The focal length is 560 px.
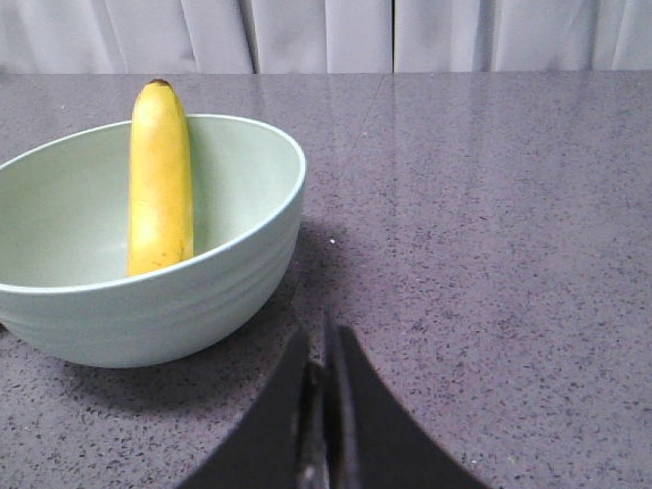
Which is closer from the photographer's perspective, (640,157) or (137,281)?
(137,281)

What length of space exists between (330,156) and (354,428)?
47.1 cm

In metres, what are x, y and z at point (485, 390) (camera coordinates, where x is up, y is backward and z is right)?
(-0.075, -0.296, 0.082)

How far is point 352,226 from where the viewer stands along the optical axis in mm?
431

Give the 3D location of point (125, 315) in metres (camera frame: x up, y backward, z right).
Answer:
(-0.032, -0.251, -0.090)

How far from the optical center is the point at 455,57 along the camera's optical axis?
2.314ft

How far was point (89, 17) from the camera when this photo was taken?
0.792m

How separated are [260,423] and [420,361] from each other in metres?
0.246

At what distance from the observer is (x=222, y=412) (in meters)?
0.295

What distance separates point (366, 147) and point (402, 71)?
0.237 m

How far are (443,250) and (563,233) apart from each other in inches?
3.43

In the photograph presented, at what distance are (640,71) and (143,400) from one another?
64.9 centimetres

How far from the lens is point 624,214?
1.377 ft

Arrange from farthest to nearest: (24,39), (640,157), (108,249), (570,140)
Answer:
1. (24,39)
2. (570,140)
3. (640,157)
4. (108,249)

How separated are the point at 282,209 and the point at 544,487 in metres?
0.169

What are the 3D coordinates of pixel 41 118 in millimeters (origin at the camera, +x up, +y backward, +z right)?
(154, -675, -348)

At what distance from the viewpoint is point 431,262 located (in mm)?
388

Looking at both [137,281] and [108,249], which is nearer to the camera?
[137,281]

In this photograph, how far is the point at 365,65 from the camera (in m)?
0.750

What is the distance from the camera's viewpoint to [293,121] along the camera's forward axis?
2.018 feet

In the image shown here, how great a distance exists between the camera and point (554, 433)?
0.273m

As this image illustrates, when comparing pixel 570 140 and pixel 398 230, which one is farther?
pixel 570 140

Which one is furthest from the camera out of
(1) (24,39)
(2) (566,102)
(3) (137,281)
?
(1) (24,39)
